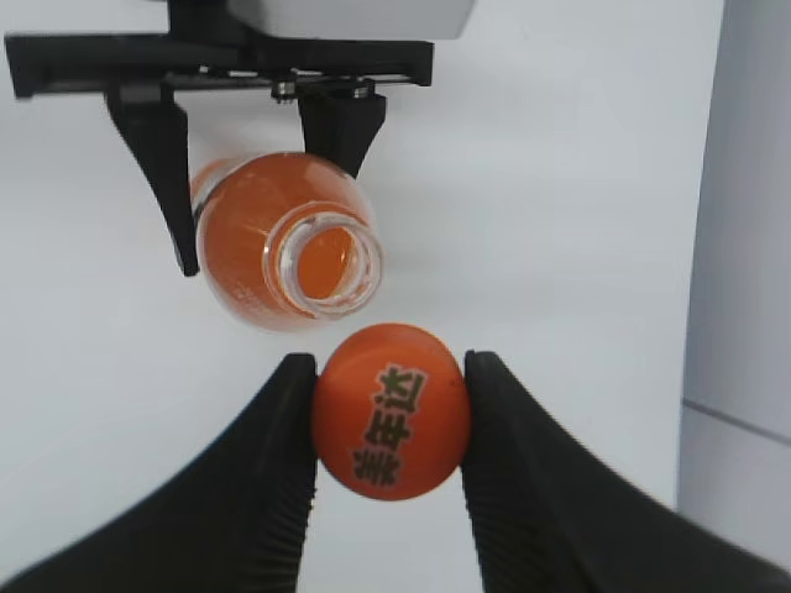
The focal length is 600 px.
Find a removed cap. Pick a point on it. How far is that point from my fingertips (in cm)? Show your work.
Where the fingertips would meet: at (392, 401), depth ≈ 12.1 cm
Removed cap: at (389, 409), depth ≈ 10.2 cm
Ahead = object depth − fingertip depth = 10.2 − 12.1 = -1.9 cm
Right of the fingertips ≈ 0.0 cm
Down from the fingertips ≈ -0.3 cm
Distance = √(ahead² + right² + down²) = √((-1.9)² + 0.0² + (-0.3)²) = 1.9 cm
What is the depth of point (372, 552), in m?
0.427
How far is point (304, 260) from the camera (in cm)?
15.3
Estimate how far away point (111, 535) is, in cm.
6.5
